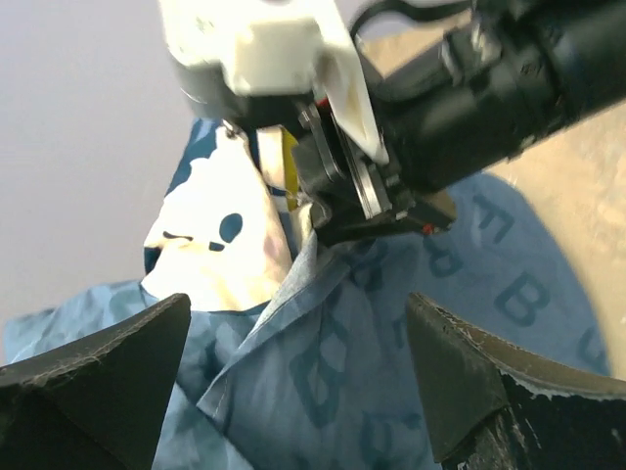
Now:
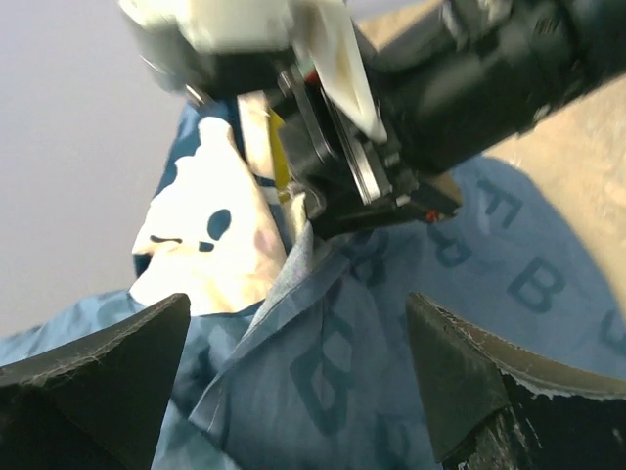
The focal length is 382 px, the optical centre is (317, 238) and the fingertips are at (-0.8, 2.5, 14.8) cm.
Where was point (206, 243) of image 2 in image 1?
[217, 243]
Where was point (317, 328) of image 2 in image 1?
[315, 329]
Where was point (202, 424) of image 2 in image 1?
[208, 411]
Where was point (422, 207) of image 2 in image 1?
[418, 221]
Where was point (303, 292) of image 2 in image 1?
[306, 296]
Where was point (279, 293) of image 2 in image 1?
[284, 295]
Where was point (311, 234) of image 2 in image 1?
[315, 242]
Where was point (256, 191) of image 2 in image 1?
[268, 200]
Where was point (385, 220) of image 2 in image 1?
[384, 231]
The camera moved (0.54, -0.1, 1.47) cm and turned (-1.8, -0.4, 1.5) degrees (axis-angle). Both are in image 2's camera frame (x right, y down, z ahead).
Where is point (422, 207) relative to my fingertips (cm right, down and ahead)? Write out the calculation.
In image 1: (418, 221)
Lens distortion: small
Corrected for the turn = (418, 221) rotated by (1.8, 0.4, -1.5) degrees = (420, 206)
Shift in x = 420 - 422 = -2 px, too small to triangulate
Depth ≈ 15.7 cm
Right of the camera = (x - centre x) · depth / focal length = (422 - 317) · 15.7 / 382 = 4.3 cm
Down from the camera = (y - centre y) · depth / focal length = (207 - 238) · 15.7 / 382 = -1.3 cm
Offset = (right, down, depth) - fingertips = (4.3, -1.3, 15.7) - (-0.8, 2.5, 14.8) = (5.1, -3.8, 0.9) cm
If I closed now, would that point be between the fingertips? no
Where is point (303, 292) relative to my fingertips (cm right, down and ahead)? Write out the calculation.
In image 1: (306, 296)
Lens distortion: small
Corrected for the turn = (306, 296) rotated by (1.8, 0.4, -1.5) degrees = (310, 284)
Shift in y = 284 - 292 = -8 px, too small to triangulate
Depth ≈ 17.2 cm
Right of the camera = (x - centre x) · depth / focal length = (303 - 317) · 17.2 / 382 = -0.6 cm
Down from the camera = (y - centre y) · depth / focal length = (292 - 238) · 17.2 / 382 = 2.4 cm
Offset = (right, down, depth) - fingertips = (-0.6, 2.4, 17.2) - (-0.8, 2.5, 14.8) = (0.2, -0.1, 2.4) cm
If I closed now, would that point be between the fingertips? no
